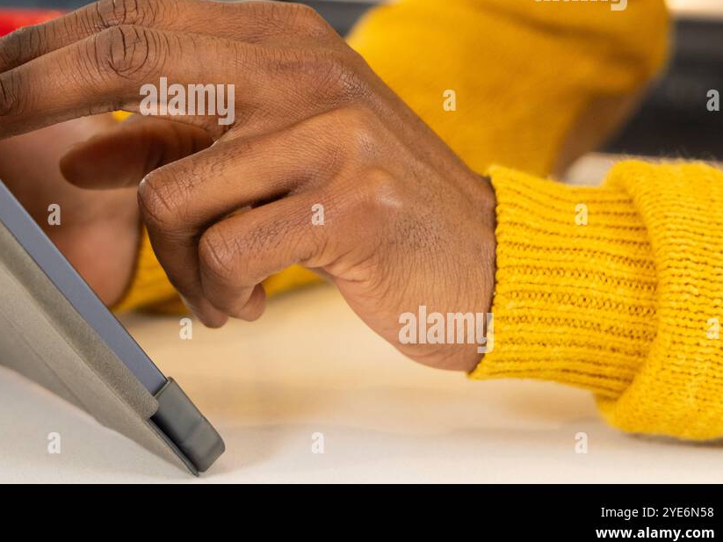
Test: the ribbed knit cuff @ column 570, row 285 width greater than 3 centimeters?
yes

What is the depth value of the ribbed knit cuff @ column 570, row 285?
64.3 centimeters

